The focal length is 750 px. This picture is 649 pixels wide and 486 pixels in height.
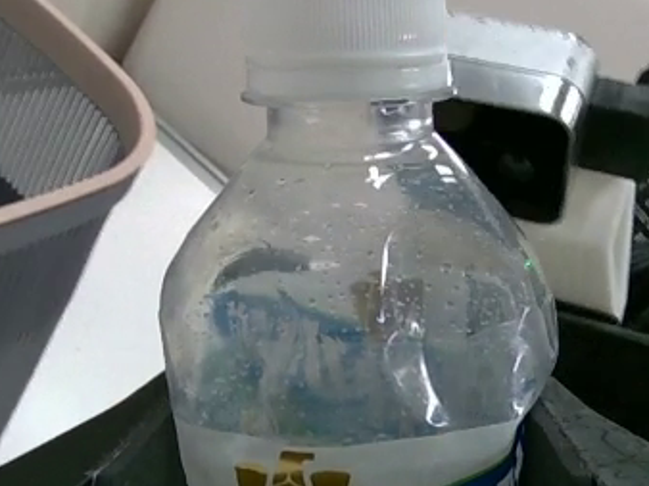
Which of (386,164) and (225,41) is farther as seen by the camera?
(225,41)

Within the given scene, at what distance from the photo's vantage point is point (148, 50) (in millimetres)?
1015

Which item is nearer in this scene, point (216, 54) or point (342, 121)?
point (342, 121)

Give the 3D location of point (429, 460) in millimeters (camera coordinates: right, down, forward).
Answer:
(13, 28, 94)

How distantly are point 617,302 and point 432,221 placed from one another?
0.301 feet

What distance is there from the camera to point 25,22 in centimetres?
42.7

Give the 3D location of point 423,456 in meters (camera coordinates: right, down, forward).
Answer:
(0.013, 0.027, 0.093)

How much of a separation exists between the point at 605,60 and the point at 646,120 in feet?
2.152

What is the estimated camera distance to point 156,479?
0.103 m

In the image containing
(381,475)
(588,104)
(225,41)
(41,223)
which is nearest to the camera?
(381,475)

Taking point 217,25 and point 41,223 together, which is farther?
point 217,25

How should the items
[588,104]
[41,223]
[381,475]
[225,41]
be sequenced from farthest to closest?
[225,41]
[41,223]
[588,104]
[381,475]

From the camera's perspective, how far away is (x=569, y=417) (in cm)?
10.0

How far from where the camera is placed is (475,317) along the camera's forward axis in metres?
0.099

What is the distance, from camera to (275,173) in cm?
11.2

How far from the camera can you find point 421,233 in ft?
0.334

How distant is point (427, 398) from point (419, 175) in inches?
1.28

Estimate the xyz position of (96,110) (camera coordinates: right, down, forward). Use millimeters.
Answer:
(-119, -70, 413)

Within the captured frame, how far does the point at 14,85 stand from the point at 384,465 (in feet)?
1.341

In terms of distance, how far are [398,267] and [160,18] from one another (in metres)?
0.965

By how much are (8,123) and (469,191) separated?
398mm

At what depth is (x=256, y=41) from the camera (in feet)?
0.358

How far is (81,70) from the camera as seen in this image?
0.414 m
